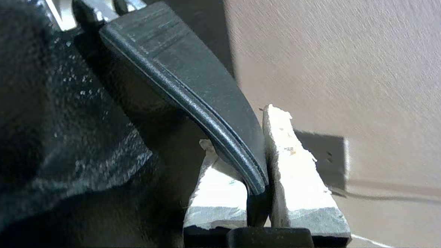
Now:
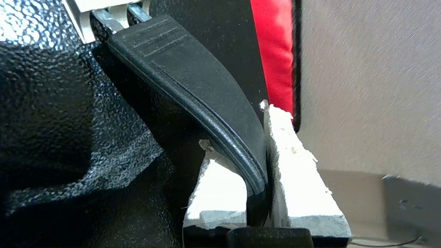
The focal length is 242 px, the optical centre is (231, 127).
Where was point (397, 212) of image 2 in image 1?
hidden
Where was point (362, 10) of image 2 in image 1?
out of view
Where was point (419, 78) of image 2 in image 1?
[275, 41]
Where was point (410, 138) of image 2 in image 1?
[282, 95]
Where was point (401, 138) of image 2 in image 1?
[276, 96]
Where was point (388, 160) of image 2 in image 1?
hidden
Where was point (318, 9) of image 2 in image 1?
out of view
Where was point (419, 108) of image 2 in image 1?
[282, 68]
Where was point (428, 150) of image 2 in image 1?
[297, 105]
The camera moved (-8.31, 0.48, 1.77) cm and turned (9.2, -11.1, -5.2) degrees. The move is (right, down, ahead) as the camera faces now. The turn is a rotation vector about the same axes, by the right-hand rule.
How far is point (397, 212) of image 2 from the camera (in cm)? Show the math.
Match in image 1: hidden, so can't triangulate
Depth by eye ~ 36.6 cm
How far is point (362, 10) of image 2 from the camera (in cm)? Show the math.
Match in image 1: out of view, so can't triangulate
Depth by eye ~ 22.6 cm
